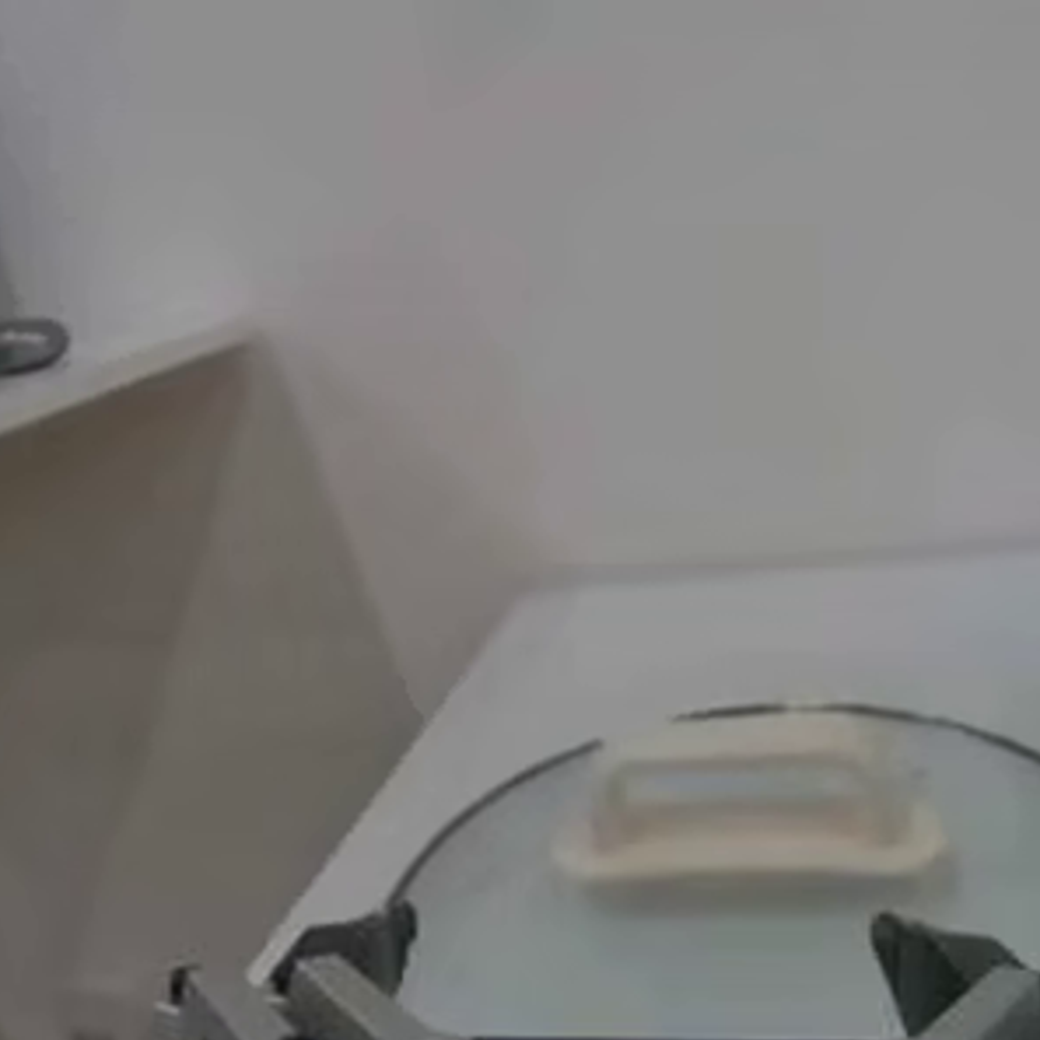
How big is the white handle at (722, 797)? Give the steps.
Real size ≈ 11.3 cm
Edge pixels: (592, 801), (914, 793)
Size in pixels = √((914 - 592)² + (801 - 793)²) = 322 px
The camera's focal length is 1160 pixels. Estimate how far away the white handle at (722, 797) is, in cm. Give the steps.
Depth = focal length × real size / size in pixels = 1160 × 11.3 / 322 = 40.7 cm
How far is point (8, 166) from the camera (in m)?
0.731
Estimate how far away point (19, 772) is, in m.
0.936
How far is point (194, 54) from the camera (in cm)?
68.1
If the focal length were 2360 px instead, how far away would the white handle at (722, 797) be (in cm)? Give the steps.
Depth = focal length × real size / size in pixels = 2360 × 11.3 / 322 = 82.8 cm
